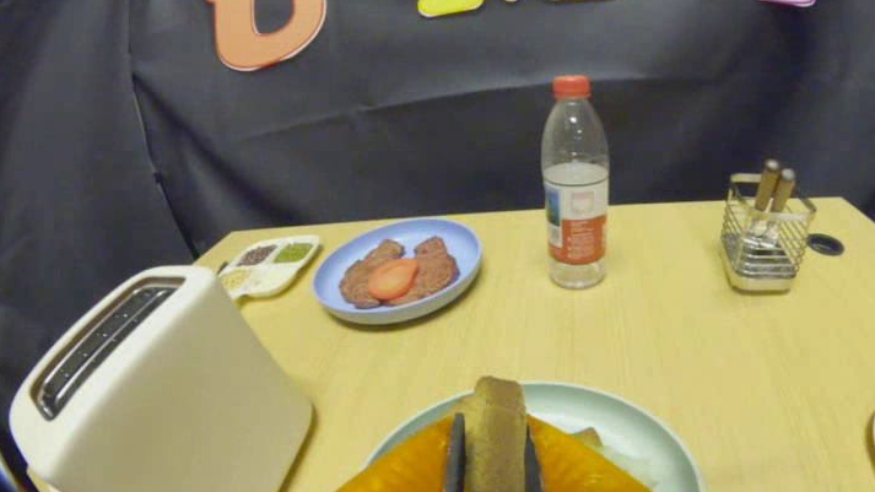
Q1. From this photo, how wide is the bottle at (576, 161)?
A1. Something like 6 cm.

